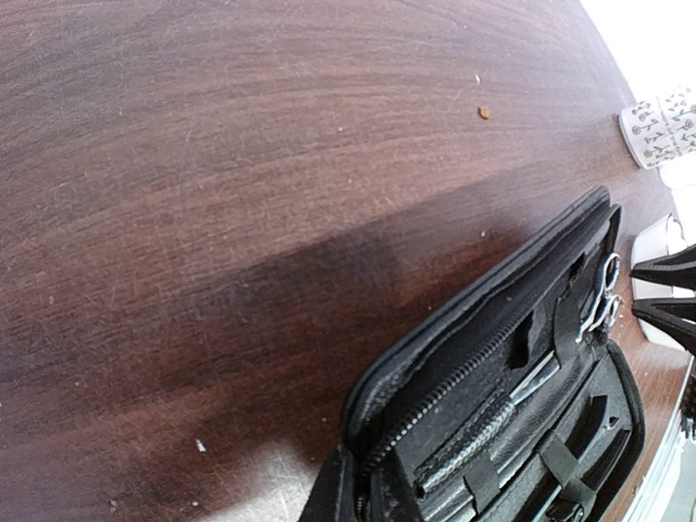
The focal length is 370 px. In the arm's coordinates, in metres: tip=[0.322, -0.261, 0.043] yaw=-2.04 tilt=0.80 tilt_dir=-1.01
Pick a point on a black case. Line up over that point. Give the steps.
Black case: pixel (501, 413)
Where the gripper would land: (315, 437)
Offset right in the image ≈ 0.074 m
Offset up in the image ≈ 0.005 m
Image right, in the arm's axes = (cos(yaw), sin(yaw)) = (cos(-2.04), sin(-2.04)) = (-0.452, -0.892)
Image up, in the arm's axes = (-sin(yaw), cos(yaw)) = (0.892, -0.452)
Move = offset right × image right + offset up × image up = 0.074 × (-0.452, -0.892) + 0.005 × (0.892, -0.452) = (-0.029, -0.068) m
Goal = tip + move = (0.322, -0.261) + (-0.029, -0.068) = (0.293, -0.329) m
Distance to move = √((-0.029)² + (-0.068)²) = 0.074 m
Lined up before the move (within 0.02 m)? 0.074 ≥ 0.02, so no
